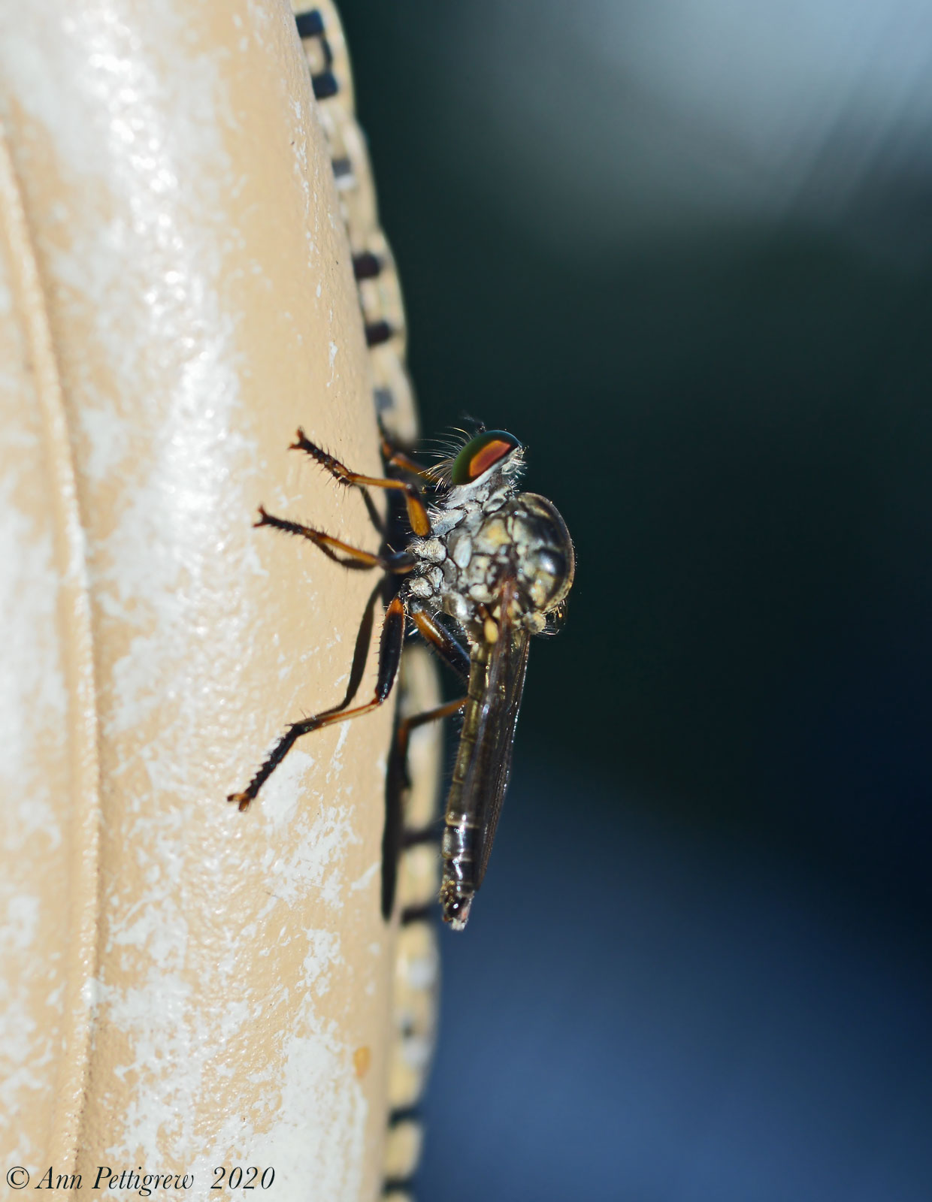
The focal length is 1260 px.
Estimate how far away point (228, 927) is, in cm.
2.7
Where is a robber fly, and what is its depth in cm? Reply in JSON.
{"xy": [488, 605], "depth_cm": 3.8}
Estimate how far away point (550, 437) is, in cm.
5.1
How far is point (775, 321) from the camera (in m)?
0.052
